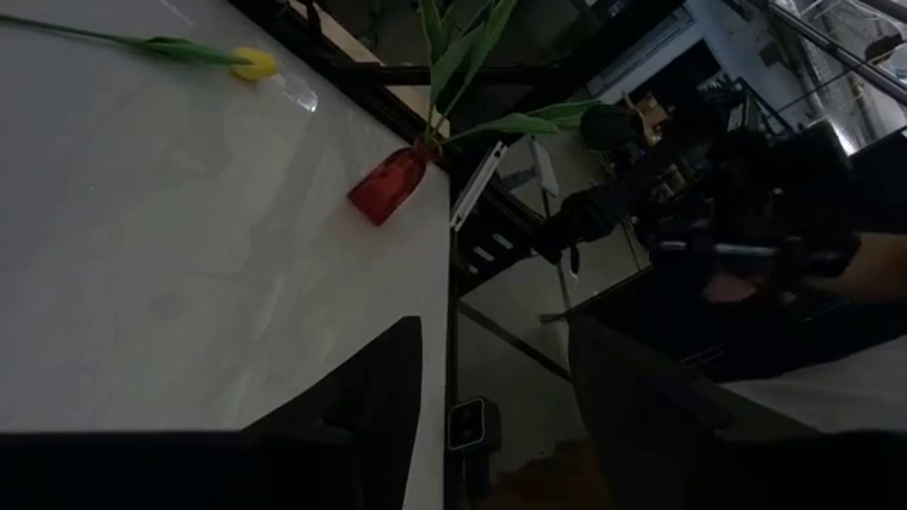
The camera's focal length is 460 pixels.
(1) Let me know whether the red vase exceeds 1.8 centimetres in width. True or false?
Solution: True.
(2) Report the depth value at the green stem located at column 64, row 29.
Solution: About 36.8 centimetres.
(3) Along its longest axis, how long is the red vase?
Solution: About 10.1 centimetres.
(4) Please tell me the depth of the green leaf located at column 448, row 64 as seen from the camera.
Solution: About 47.4 centimetres.
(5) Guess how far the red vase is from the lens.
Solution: About 50.5 centimetres.
